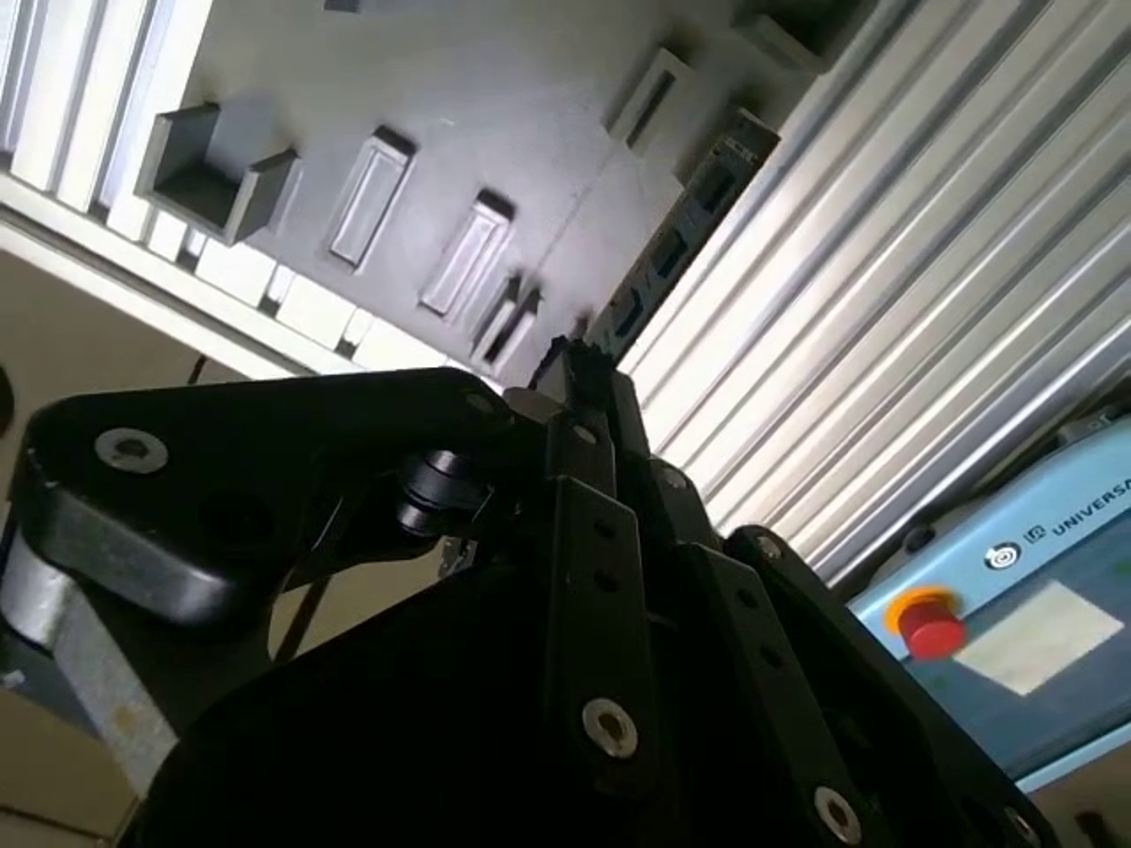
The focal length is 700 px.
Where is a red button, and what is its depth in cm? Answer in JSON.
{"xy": [932, 622], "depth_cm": 33.9}
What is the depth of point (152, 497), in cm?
6.8
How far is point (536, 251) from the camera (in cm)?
30.3
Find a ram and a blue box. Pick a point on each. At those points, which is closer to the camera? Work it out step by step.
Ram: at (688, 228), depth ≈ 15.9 cm
Blue box: at (1034, 557), depth ≈ 34.0 cm
Depths: 15.9 < 34.0
Closer to the camera: ram
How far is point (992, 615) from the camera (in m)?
0.37
